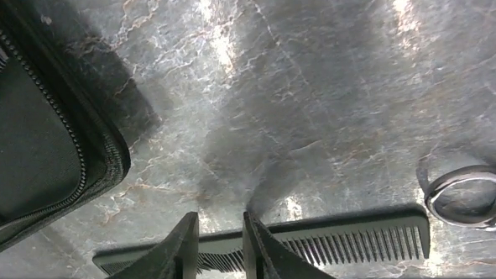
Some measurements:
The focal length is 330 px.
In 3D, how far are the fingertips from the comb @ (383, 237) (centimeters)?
About 6.9 cm.
